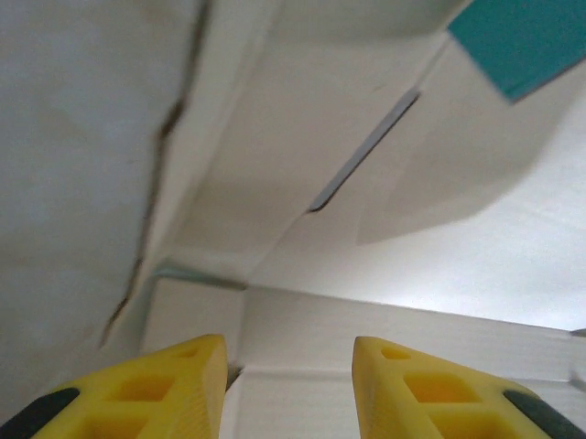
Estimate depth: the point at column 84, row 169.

10.9 centimeters, roughly.

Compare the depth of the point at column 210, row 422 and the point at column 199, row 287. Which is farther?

The point at column 199, row 287 is more distant.

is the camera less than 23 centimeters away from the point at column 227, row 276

Yep.

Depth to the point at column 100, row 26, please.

Around 11.6 centimeters.

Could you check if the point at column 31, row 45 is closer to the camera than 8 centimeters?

Nope.

